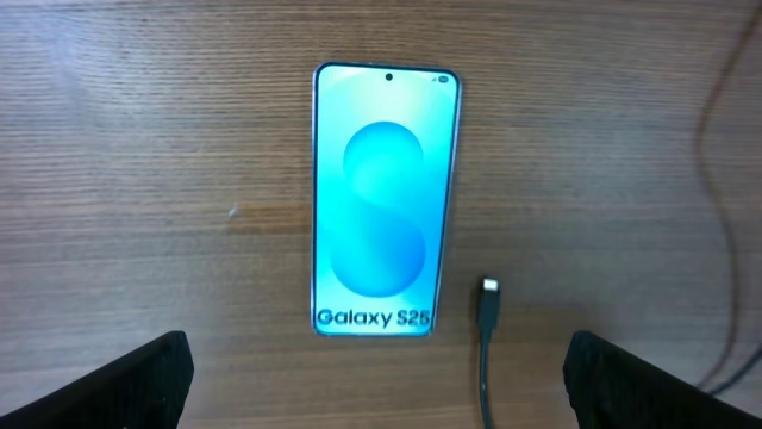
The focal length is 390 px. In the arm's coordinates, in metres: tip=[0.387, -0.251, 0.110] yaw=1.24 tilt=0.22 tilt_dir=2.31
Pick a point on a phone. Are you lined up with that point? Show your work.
Phone: at (383, 196)
Spot straight below the gripper: (357, 225)
Gap right in the image ≈ 0.014 m
Gap up in the image ≈ 0.015 m
Image right, in the arm's axes = (cos(yaw), sin(yaw)) = (cos(1.24), sin(1.24)) = (0.325, 0.946)
Image up, in the arm's axes = (-sin(yaw), cos(yaw)) = (-0.946, 0.325)
Move = gap right × image right + gap up × image up = 0.014 × (0.325, 0.946) + 0.015 × (-0.946, 0.325) = (-0.010, 0.018) m
Goal = tip + move = (0.387, -0.251) + (-0.010, 0.018) = (0.377, -0.233) m
Distance to move = √((-0.010)² + 0.018²) = 0.021 m
Lined up (within 0.02 m)? 0.021 ≥ 0.02, so no
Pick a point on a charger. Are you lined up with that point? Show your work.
Charger: at (488, 296)
Spot straight below the gripper: (357, 225)
Gap right in the image ≈ 0.076 m
Gap up in the image ≈ -0.047 m
Image right, in the arm's axes = (cos(yaw), sin(yaw)) = (cos(1.24), sin(1.24)) = (0.325, 0.946)
Image up, in the arm's axes = (-sin(yaw), cos(yaw)) = (-0.946, 0.325)
Move = gap right × image right + gap up × image up = 0.076 × (0.325, 0.946) + (-0.047) × (-0.946, 0.325) = (0.069, 0.057) m
Goal = tip + move = (0.387, -0.251) + (0.069, 0.057) = (0.456, -0.194) m
Distance to move = √(0.069² + 0.057²) = 0.089 m
Lined up (within 0.02 m)? 0.089 ≥ 0.02, so no
